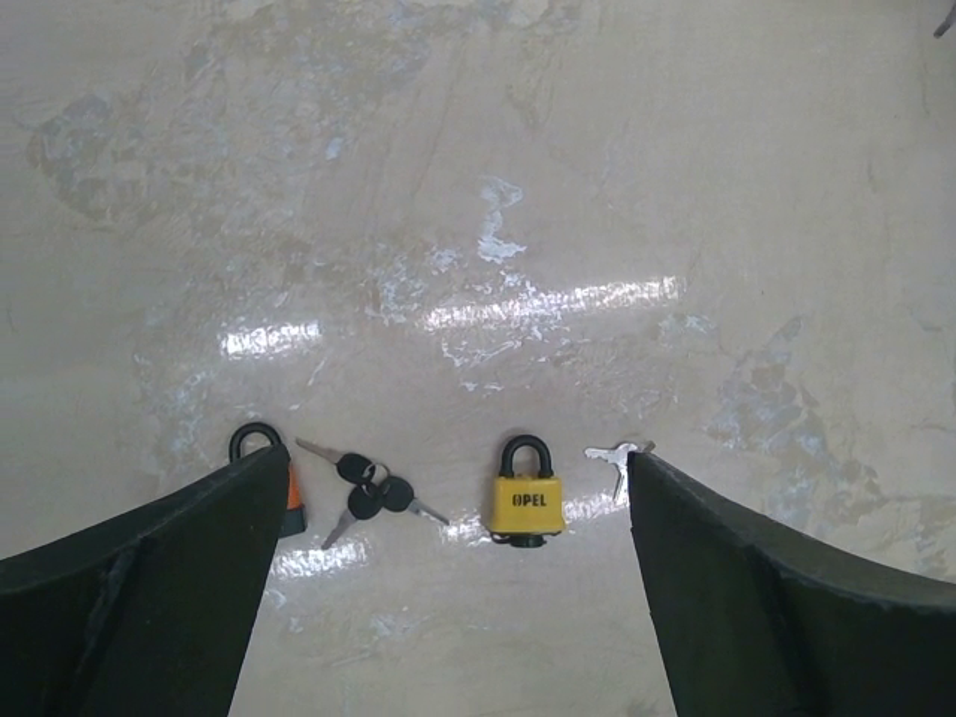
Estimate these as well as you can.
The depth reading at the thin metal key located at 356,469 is 0.375m.
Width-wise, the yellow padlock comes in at 0.043m.
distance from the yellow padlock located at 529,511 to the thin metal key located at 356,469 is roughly 0.115m
